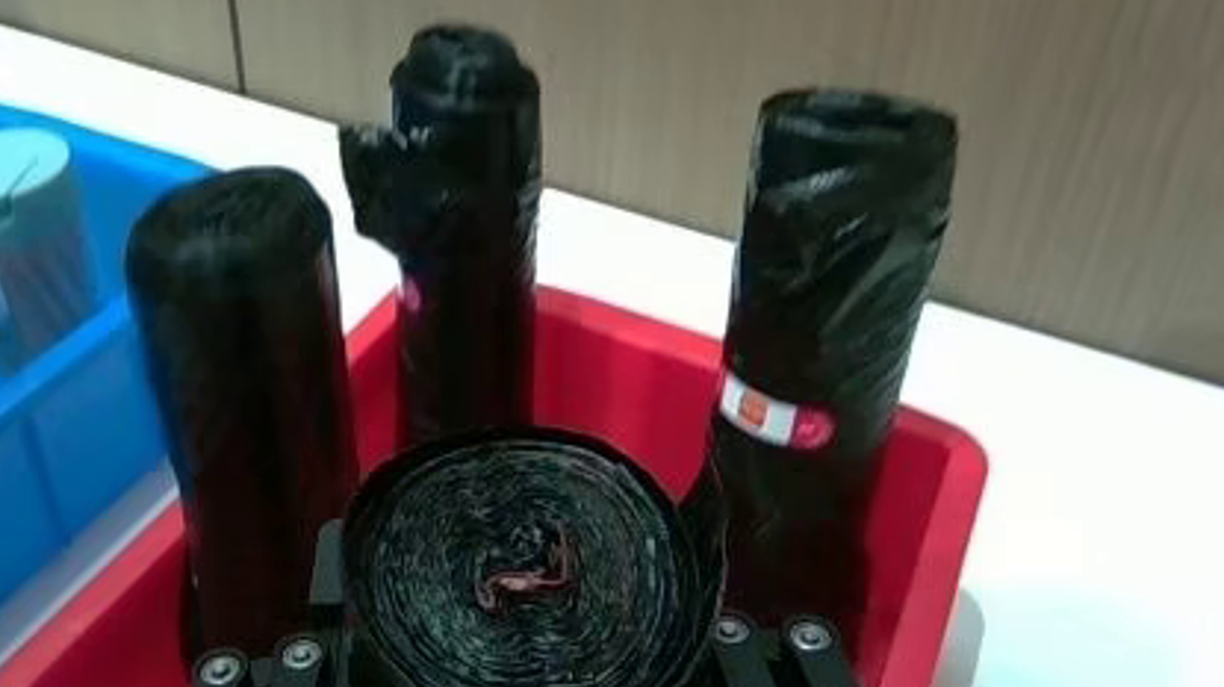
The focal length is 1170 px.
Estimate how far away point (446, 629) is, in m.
0.131
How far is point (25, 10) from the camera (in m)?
0.688
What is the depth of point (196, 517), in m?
0.248
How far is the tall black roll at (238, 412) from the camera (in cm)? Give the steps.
Real span ≈ 3.7 cm
Opposite edges: (164, 421), (346, 401)
Span in pixels = sqrt((346 - 164)^2 + (421 - 401)^2) = 183 px
Depth = focal length * real span / span in pixels = 1170 * 3.7 / 183 = 23.7 cm
